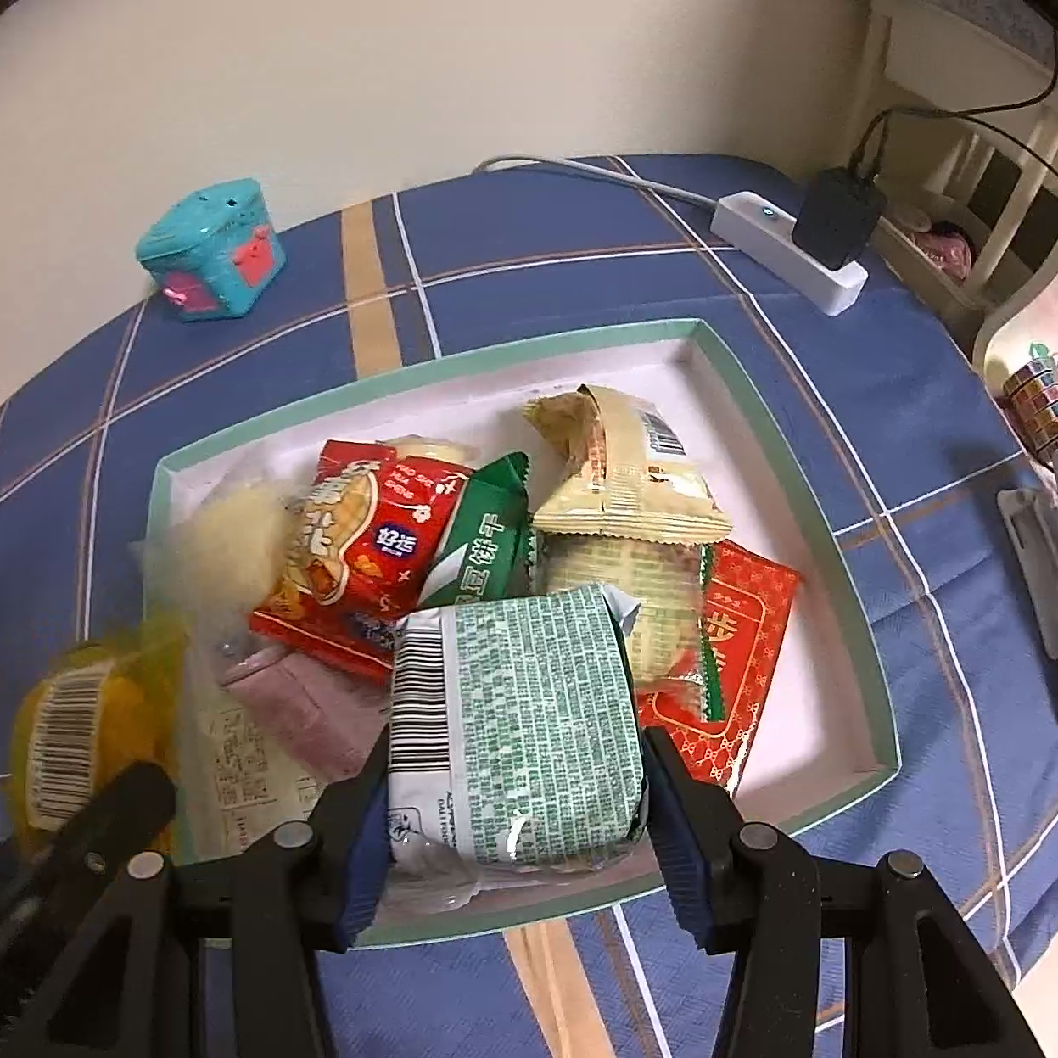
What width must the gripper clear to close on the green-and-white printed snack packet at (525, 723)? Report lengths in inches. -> about 1.9 in
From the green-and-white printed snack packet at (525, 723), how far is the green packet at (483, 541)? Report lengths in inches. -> about 3.5 in
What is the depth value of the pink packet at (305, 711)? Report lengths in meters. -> about 0.161 m
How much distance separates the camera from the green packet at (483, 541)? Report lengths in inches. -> about 6.9 in
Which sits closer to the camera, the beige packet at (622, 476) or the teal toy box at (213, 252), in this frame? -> the beige packet
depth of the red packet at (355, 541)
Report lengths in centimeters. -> about 16.6 cm
